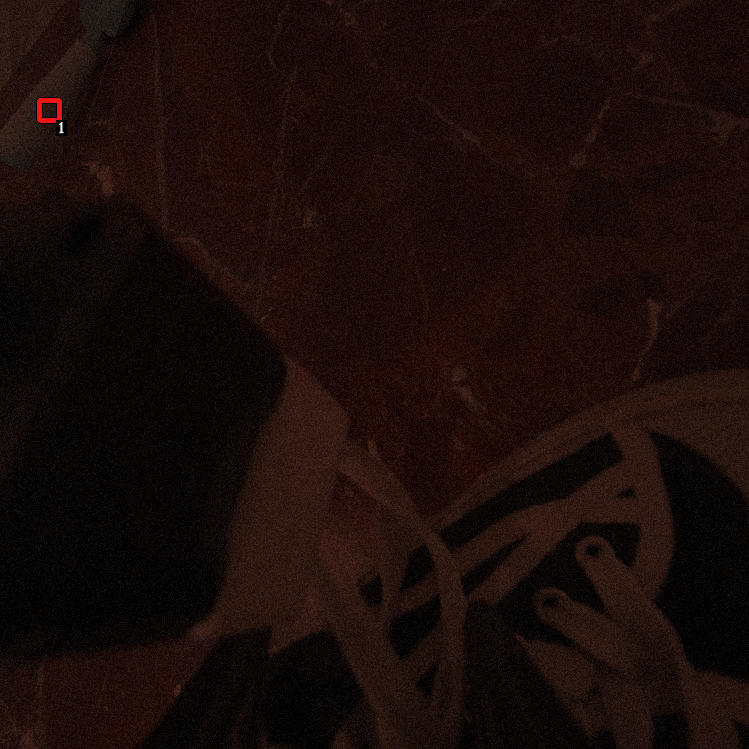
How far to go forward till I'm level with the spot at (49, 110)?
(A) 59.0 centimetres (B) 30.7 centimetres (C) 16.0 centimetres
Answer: B
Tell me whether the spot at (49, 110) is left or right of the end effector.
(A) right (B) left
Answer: B
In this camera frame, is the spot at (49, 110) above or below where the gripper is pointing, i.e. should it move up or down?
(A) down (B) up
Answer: B
